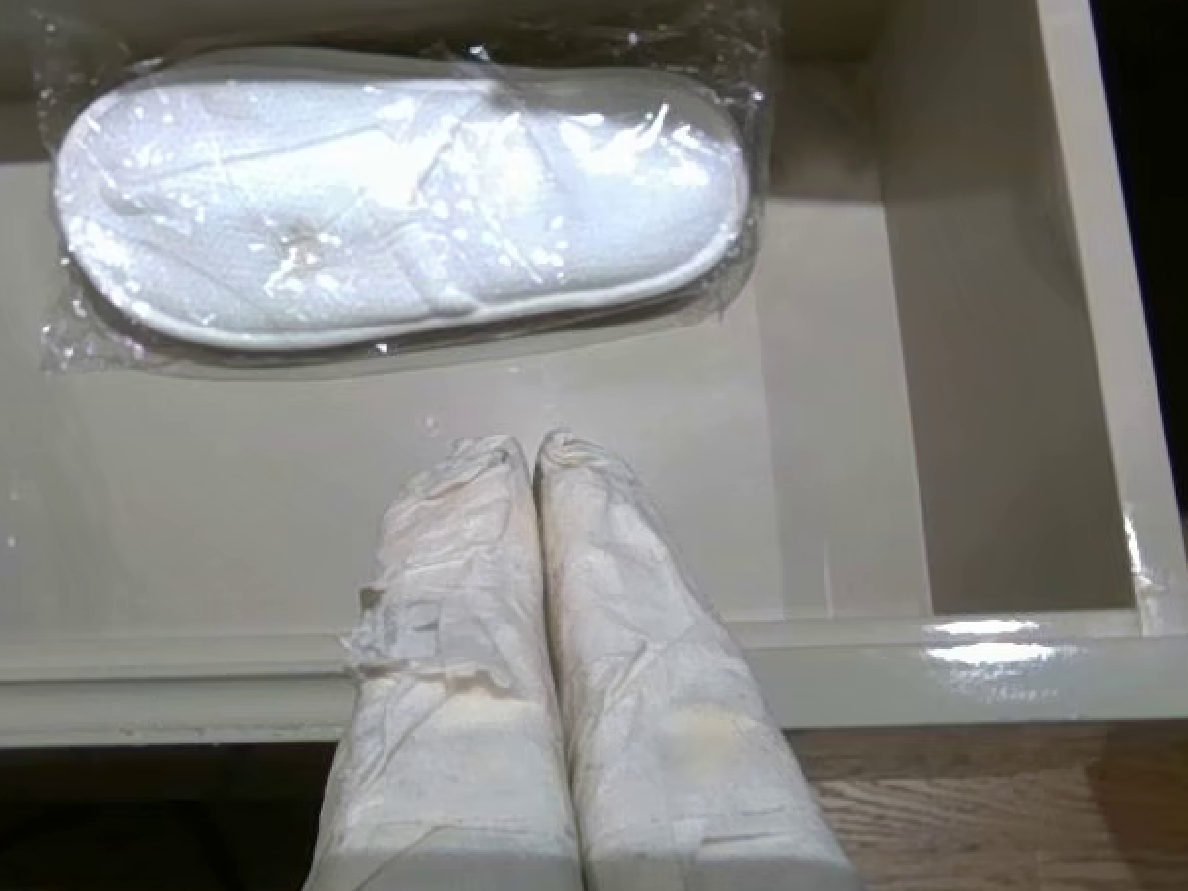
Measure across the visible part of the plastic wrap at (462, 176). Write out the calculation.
Actual size ≈ 28.8 cm
Edges: (53, 197), (764, 161)
Size in pixels = √((764 − 53)² + (197 − 161)²) = 712 px
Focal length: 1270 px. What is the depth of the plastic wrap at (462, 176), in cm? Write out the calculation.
Depth = focal length × actual size ÷ size in pixels = 1270 × 28.8 ÷ 712 = 51.4 cm
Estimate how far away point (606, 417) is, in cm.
51.8
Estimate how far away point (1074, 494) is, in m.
0.384
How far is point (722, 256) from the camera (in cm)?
50.8
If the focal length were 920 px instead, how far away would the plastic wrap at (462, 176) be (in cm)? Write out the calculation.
Depth = focal length × actual size ÷ size in pixels = 920 × 28.8 ÷ 712 = 37.2 cm
